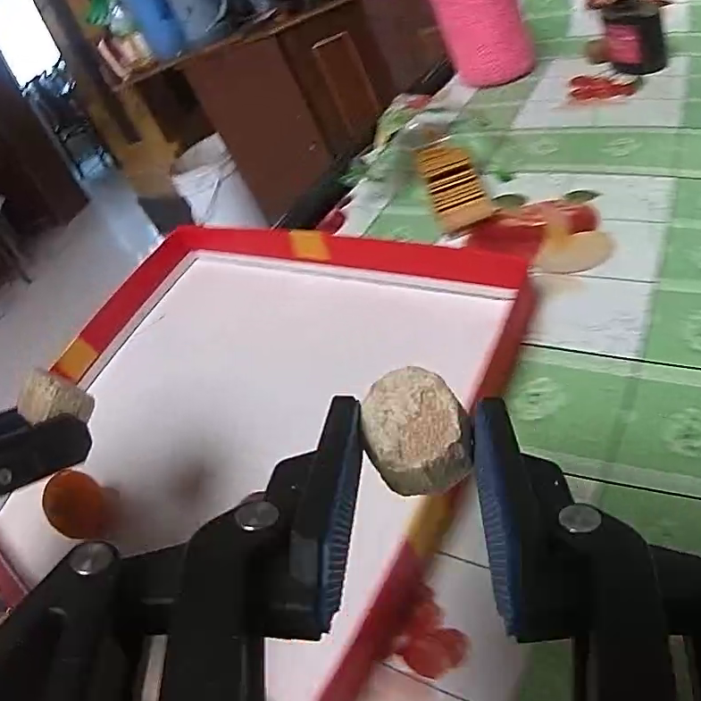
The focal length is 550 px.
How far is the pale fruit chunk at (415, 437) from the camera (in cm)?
11.9
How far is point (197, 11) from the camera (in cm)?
134.5
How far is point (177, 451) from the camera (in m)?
0.252
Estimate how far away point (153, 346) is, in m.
0.324
